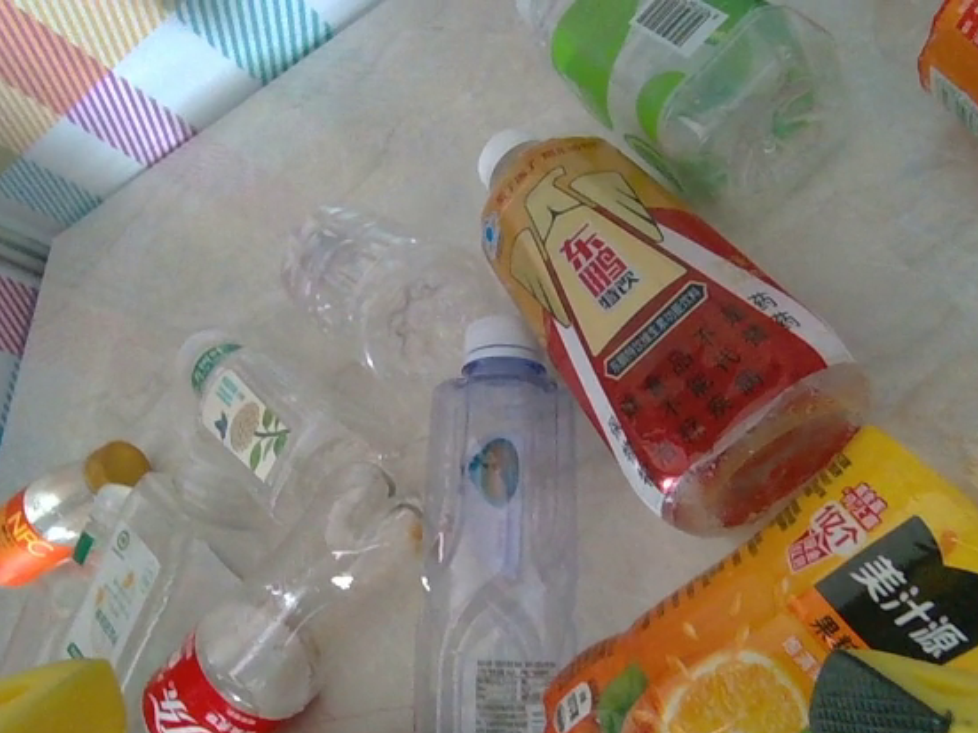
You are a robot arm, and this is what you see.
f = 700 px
- Pushing it away from the image centre, which direction does the dented red-labelled bottle at pixel 661,338 go: left or right?
- Right
- If the picture were flipped upside down, would the orange juice bottle at pixel 732,693 be below the dented red-labelled bottle at pixel 661,338?
- No
- If this picture were rotated 90 degrees clockwise, which of the dented red-labelled bottle at pixel 661,338 or the orange juice bottle at pixel 732,693 would be further left?
- The orange juice bottle
